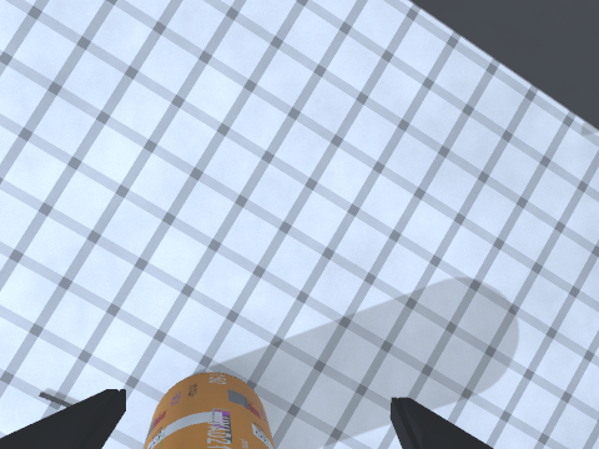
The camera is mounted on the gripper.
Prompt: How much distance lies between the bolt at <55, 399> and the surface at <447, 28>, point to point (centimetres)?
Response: 31.5

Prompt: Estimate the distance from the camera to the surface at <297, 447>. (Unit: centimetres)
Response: 31.9

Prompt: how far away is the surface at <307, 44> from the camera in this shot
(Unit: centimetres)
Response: 31.8

